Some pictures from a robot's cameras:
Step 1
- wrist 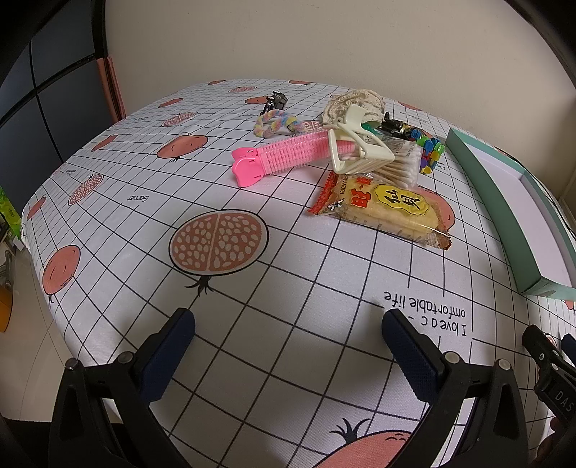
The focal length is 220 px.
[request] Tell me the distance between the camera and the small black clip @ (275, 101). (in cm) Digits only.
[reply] 27.1
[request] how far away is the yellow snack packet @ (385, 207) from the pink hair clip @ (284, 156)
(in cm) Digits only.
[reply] 9.6
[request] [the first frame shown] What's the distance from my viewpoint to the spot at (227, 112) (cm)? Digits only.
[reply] 32.8
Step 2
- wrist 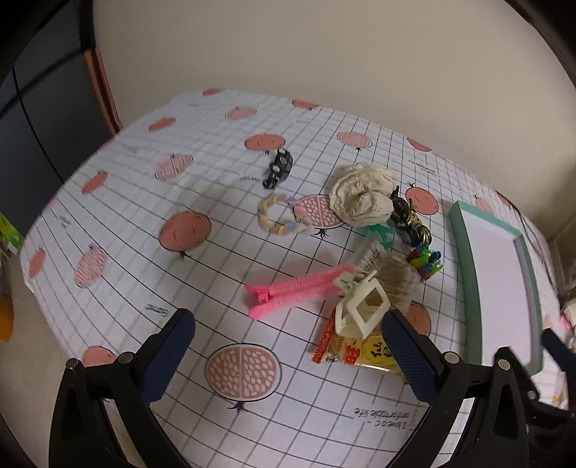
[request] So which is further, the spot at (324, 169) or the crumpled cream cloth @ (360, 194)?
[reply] spot at (324, 169)
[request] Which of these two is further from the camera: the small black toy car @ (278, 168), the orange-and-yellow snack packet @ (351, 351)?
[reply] small black toy car
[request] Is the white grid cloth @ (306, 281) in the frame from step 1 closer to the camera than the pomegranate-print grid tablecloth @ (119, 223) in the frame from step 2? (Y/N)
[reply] Y
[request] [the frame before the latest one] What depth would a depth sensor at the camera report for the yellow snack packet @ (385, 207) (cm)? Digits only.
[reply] 13.5
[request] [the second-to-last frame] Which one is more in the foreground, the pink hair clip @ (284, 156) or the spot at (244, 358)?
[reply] spot at (244, 358)
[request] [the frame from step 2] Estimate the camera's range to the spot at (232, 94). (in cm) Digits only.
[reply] 49.6
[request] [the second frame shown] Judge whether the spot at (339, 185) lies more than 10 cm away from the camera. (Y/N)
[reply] Y
